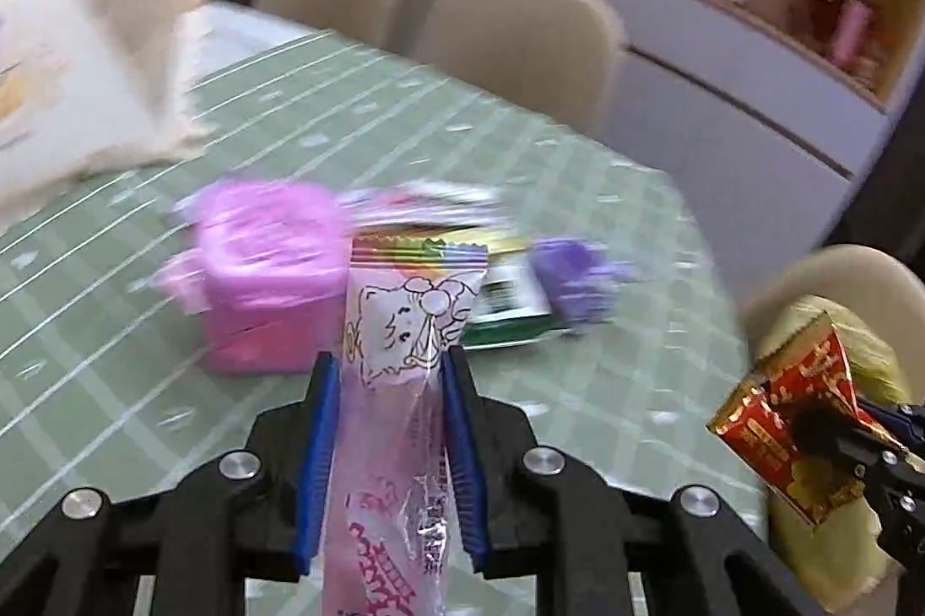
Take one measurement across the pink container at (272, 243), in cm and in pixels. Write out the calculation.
True size ≈ 11.0 cm
Edge pixels: (271, 182), (271, 371)
Apparent size = 371 − 182 = 189 px
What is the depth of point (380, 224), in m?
0.35
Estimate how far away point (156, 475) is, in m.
0.24
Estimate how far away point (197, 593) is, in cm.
4.8
